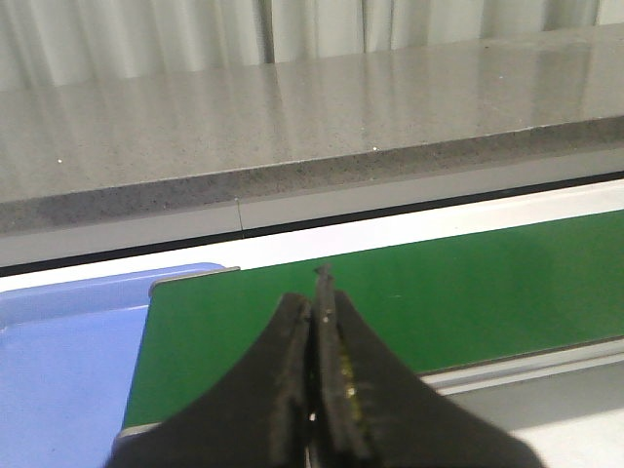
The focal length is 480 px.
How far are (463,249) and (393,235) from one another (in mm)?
162

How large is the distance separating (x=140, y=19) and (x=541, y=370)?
0.991m

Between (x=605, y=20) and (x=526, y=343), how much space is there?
3.759ft

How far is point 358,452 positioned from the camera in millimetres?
62

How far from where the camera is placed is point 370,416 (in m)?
0.066

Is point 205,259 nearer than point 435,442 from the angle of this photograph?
No

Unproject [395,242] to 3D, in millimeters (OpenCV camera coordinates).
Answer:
(98, 35, 565)

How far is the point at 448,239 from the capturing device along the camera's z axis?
0.438 meters

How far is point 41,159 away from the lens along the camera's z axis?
0.653 m

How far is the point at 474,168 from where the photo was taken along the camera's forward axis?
60.5cm

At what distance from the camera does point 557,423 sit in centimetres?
34.2

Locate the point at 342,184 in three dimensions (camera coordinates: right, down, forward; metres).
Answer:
(0.037, -0.034, 0.592)

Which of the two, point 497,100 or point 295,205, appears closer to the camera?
point 295,205

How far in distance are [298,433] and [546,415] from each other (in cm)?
34.1

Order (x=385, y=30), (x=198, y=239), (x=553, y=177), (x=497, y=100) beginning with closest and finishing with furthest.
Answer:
(x=198, y=239) → (x=553, y=177) → (x=497, y=100) → (x=385, y=30)

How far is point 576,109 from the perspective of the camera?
24.91 inches

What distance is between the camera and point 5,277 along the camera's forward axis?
57.2 centimetres

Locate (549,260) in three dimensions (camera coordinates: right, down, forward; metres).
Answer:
(0.194, 0.040, 0.394)

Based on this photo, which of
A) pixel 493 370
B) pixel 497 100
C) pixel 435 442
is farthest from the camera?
pixel 497 100

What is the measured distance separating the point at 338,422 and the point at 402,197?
0.557m

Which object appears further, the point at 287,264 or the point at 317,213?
the point at 317,213

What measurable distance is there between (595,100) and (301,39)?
25.11 inches

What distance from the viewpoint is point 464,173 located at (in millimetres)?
615
